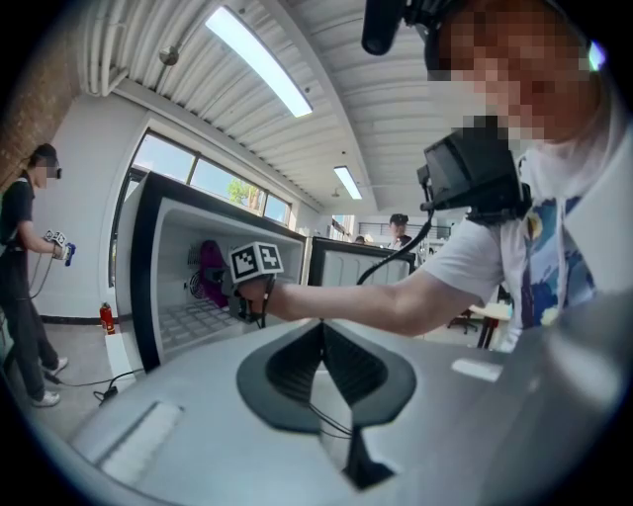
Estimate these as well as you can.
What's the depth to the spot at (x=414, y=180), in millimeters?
2372 mm.
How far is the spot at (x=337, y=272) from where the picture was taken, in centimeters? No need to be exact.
43 cm.
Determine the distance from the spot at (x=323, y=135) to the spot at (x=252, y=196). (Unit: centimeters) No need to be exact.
191 cm.
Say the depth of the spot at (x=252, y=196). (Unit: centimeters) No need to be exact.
290 cm.
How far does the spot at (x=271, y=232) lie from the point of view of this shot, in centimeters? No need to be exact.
28 cm.
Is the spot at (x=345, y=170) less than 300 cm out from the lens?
Yep.
